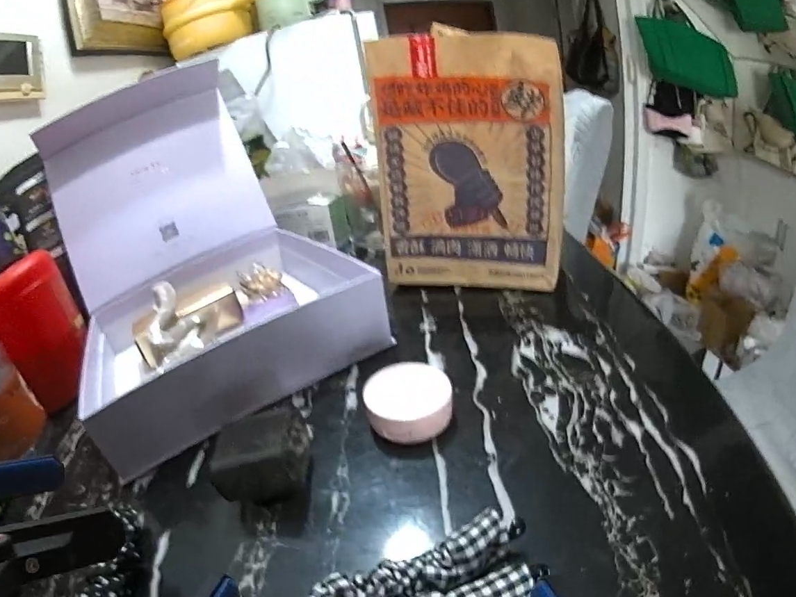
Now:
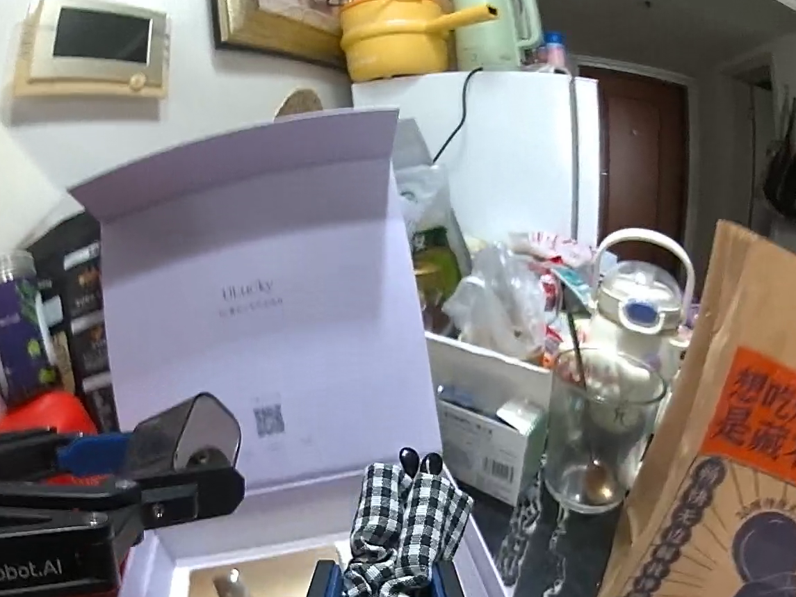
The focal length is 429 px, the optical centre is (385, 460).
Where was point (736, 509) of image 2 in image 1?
[420, 147]
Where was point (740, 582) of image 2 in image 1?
[451, 186]
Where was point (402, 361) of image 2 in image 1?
[241, 183]
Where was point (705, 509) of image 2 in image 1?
[402, 153]
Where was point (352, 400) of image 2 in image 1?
[216, 209]
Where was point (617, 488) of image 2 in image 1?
hidden
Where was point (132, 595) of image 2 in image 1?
[95, 353]
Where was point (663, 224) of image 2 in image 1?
hidden
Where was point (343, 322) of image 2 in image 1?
[203, 171]
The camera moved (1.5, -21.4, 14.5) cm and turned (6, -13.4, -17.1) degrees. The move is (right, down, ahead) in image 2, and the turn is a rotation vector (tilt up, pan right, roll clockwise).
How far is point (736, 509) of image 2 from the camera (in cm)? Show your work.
In image 1: (420, 147)
Lens distortion: too large to triangulate
Depth: about 13.1 cm
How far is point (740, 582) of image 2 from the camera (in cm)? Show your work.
In image 1: (451, 186)
Lens distortion: too large to triangulate
Depth: about 14.3 cm
